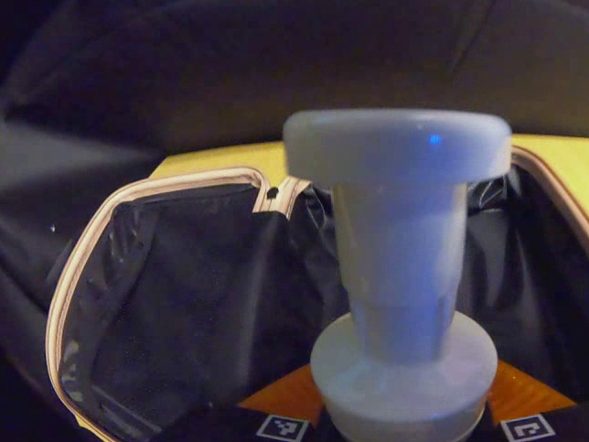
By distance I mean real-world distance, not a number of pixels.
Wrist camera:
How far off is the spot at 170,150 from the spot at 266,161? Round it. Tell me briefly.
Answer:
Around 8 inches, point to point.
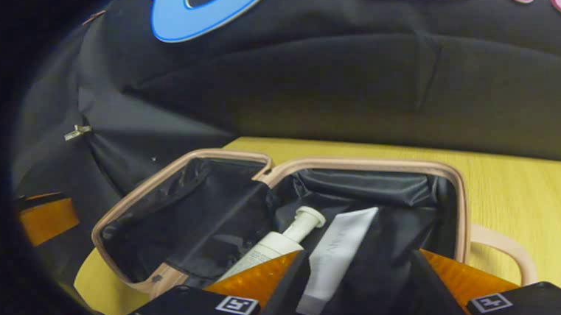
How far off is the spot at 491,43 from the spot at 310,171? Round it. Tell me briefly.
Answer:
Around 12 inches, point to point.
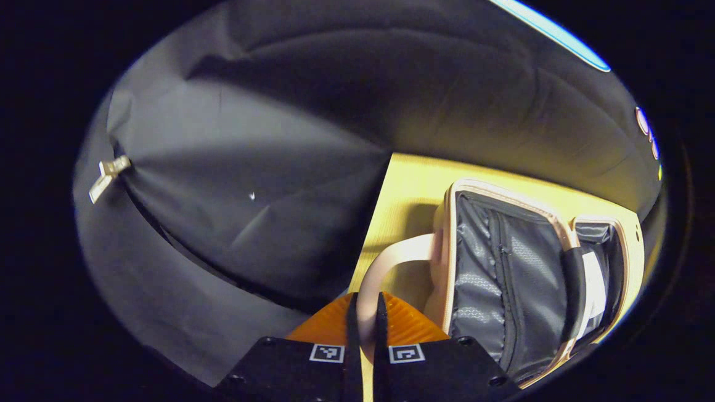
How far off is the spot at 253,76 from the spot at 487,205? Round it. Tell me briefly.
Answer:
Around 15 inches, point to point.
